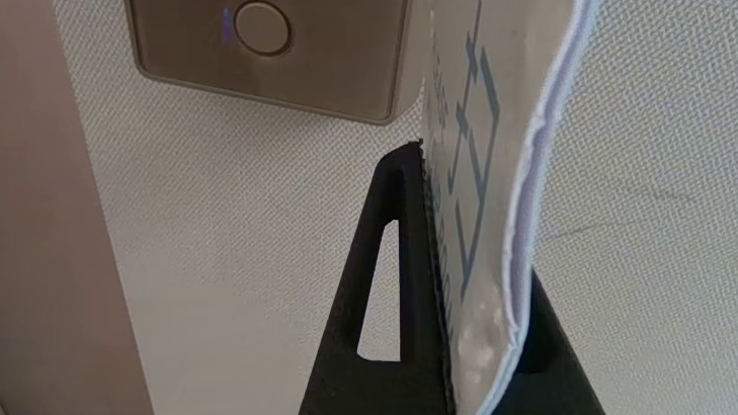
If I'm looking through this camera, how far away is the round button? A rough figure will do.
160 mm.
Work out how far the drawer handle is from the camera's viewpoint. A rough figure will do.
No drawer handle in view.
